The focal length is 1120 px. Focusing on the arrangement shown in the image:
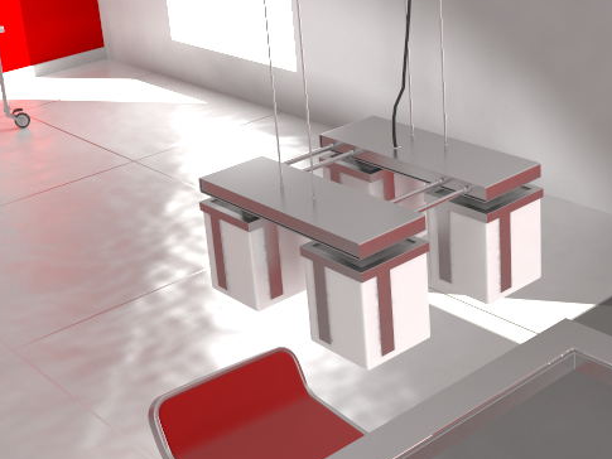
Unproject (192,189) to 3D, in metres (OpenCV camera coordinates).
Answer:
(-0.61, -0.22, 6.04)

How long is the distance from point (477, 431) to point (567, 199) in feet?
11.7

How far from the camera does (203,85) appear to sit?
7746 mm

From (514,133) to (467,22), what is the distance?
2.01ft

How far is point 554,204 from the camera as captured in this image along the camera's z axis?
17.9 ft

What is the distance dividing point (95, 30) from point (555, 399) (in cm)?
700

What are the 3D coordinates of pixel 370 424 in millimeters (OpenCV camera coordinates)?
(222, 669, 3921)

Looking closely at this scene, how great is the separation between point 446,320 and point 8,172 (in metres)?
3.12

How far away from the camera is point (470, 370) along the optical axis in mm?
4183

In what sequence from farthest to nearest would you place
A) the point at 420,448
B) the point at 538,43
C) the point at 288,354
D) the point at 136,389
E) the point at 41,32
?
the point at 41,32 → the point at 538,43 → the point at 136,389 → the point at 288,354 → the point at 420,448

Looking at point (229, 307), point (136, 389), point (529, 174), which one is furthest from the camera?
point (229, 307)

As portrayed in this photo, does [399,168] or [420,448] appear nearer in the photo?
[399,168]

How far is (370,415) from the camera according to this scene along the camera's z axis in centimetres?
397

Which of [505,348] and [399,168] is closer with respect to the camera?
[399,168]

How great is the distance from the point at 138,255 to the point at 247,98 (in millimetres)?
2311

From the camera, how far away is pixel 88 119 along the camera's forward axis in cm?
732

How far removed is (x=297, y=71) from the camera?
686 cm

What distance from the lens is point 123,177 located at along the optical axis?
20.6 feet

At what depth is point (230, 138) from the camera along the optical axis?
266 inches

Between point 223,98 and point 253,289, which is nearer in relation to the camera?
point 253,289

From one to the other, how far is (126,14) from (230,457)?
6.19 metres

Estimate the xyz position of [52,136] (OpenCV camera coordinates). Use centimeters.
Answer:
(-160, -59, 704)

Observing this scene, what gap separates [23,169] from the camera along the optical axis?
21.4 ft
